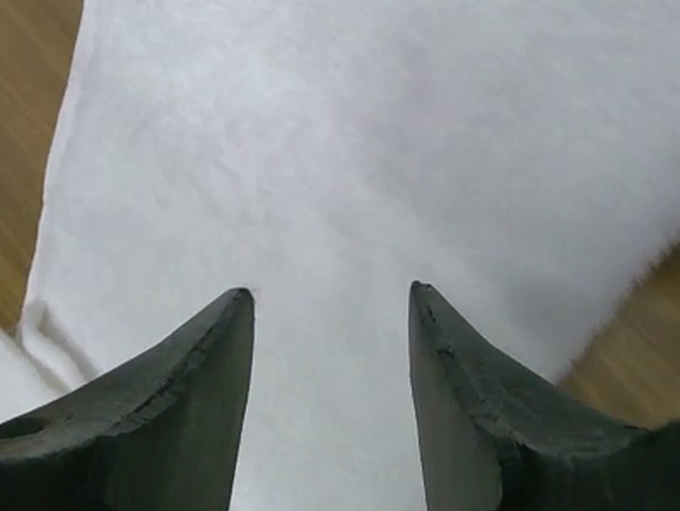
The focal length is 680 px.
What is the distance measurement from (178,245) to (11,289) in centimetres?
13.5

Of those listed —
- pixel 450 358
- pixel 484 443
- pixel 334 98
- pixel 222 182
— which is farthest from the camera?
pixel 222 182

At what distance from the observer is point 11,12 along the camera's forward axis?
287mm

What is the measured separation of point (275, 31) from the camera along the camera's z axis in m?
0.21

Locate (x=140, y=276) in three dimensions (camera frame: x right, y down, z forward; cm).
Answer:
(-8.3, 0.8, 28.3)

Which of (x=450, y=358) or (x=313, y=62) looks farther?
(x=313, y=62)

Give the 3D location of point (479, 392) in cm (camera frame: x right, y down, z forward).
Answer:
(1.8, 1.7, 8.7)

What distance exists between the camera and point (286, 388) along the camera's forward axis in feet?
0.78

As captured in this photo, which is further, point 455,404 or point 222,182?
point 222,182

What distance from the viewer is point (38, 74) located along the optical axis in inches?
11.34

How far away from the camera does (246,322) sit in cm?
13.6

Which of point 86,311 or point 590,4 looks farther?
point 86,311

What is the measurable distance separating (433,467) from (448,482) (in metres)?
0.02

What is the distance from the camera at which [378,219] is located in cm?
20.9

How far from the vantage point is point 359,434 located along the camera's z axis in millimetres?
226

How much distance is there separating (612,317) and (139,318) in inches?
7.55

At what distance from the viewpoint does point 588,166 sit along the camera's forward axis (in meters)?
0.17

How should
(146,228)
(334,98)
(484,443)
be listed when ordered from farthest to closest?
(146,228), (334,98), (484,443)

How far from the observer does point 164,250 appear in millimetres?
271

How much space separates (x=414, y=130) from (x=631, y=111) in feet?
0.20

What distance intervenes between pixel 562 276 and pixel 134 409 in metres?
0.13

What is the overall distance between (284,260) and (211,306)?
10.6 cm

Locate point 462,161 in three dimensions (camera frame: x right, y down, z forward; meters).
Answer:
(0.034, -0.026, 0.188)
